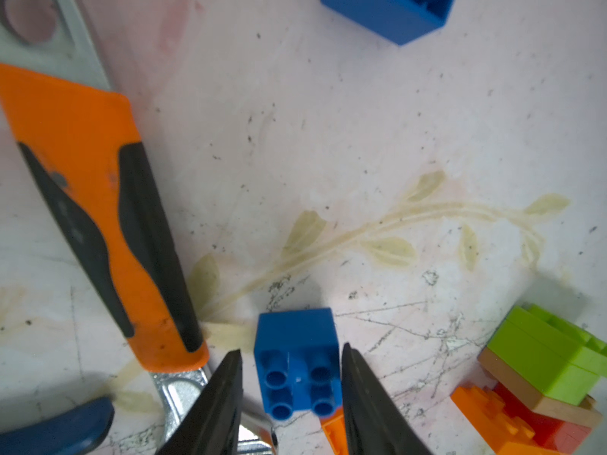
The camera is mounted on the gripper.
- lens-to-point at [189, 183] distance: 3 inches
- farthest of the point at [251, 74] and the point at [409, 146]: the point at [409, 146]
- dist the point at [242, 223] to the point at [158, 72]: 2 inches
- the point at [192, 336] z distance from camera: 4 inches
- camera depth of the point at [242, 223]: 4 inches
- straight-line distance the point at [189, 183] to the point at [192, 336]: 2 inches
